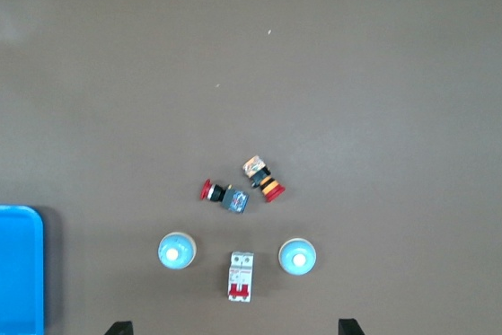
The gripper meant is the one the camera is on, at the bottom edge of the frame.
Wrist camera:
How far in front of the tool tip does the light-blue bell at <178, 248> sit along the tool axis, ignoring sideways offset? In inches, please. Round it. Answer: 16 inches
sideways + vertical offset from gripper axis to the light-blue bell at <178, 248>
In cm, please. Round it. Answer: 12 centimetres to the left, 7 centimetres down
